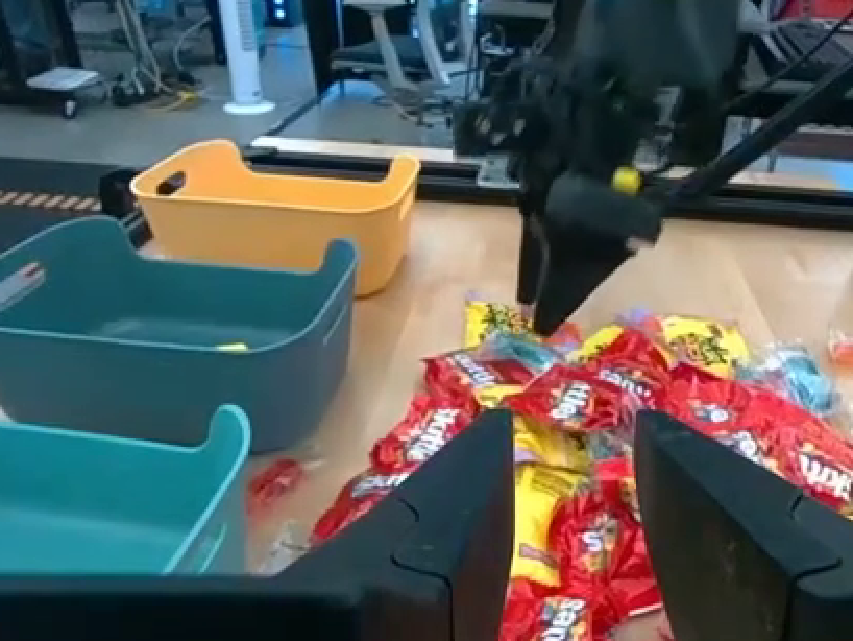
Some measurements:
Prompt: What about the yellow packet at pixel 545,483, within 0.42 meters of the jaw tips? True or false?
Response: True

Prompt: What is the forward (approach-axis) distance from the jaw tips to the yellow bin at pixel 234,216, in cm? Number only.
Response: 38.5

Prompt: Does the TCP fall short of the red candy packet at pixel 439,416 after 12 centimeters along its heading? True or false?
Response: True

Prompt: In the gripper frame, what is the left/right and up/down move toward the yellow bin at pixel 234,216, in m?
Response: left: 0.221, then down: 0.040

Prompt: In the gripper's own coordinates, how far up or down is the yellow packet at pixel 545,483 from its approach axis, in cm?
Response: down: 14.7

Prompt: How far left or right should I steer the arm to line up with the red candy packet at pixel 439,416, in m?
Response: left: 0.060

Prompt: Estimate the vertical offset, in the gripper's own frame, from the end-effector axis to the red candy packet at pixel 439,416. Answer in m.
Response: down: 0.127

